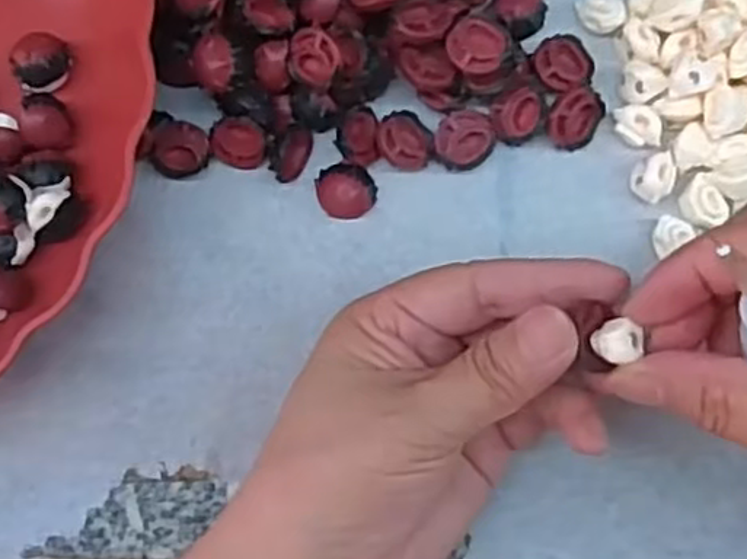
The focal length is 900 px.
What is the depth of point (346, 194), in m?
0.299
